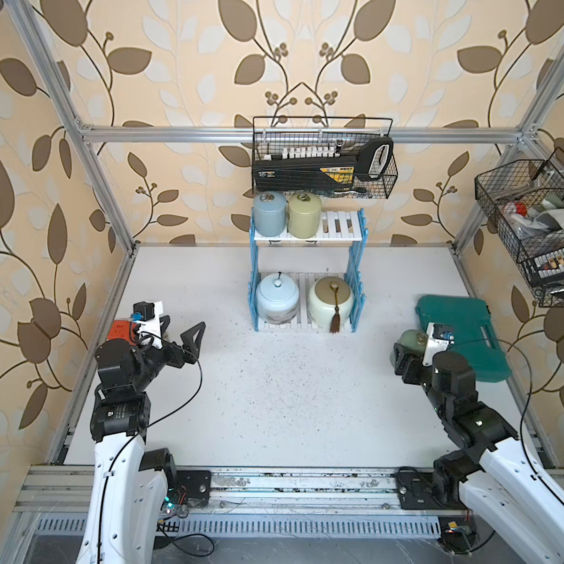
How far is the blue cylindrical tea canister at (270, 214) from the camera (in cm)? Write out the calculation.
Real size ≈ 11.9 cm
Endpoints: (270, 190), (270, 237)
Size in pixels = 237 − 190 = 47 px
Focal length ≈ 350 px
Depth = focal length × real size ÷ size in pixels = 350 × 11.9 ÷ 47 = 88.6 cm
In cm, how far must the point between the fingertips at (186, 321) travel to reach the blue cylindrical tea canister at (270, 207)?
32.4
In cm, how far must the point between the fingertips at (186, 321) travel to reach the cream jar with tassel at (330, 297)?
38.9
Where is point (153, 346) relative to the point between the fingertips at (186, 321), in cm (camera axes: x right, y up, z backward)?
-3.8, -3.7, 9.7
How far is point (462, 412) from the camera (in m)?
0.600
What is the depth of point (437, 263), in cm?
118.8
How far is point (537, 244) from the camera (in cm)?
72.1
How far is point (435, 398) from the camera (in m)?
0.651
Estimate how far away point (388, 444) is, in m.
0.836
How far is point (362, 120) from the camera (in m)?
0.918
